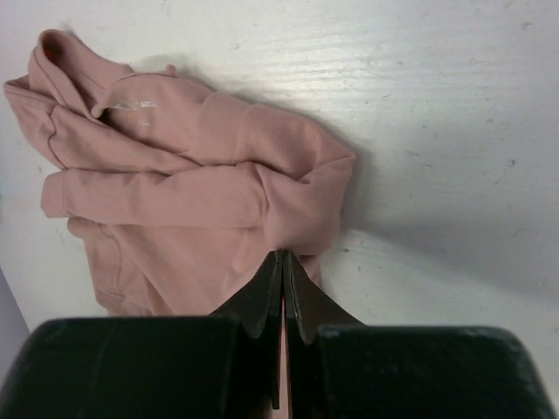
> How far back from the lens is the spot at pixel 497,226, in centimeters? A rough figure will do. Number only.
13
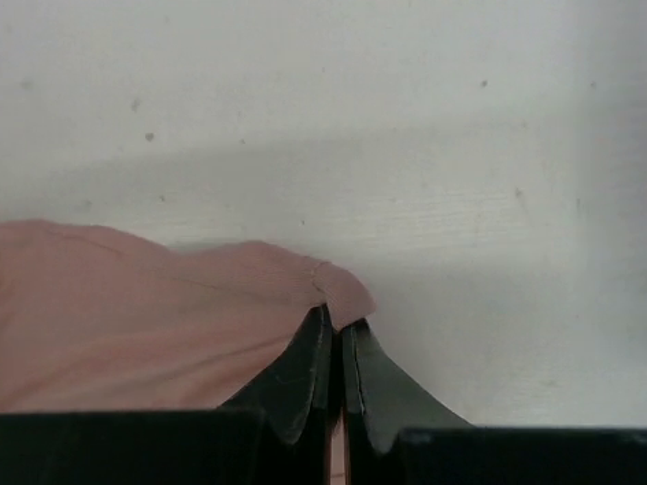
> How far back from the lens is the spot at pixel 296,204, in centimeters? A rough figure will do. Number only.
39
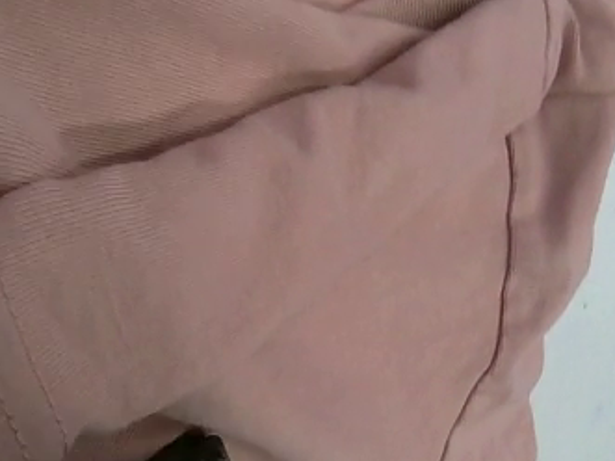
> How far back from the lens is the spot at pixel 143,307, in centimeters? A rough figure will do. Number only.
11
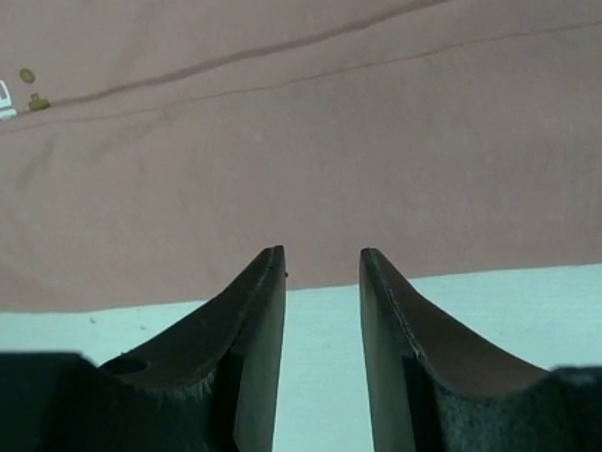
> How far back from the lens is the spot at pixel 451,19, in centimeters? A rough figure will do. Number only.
20
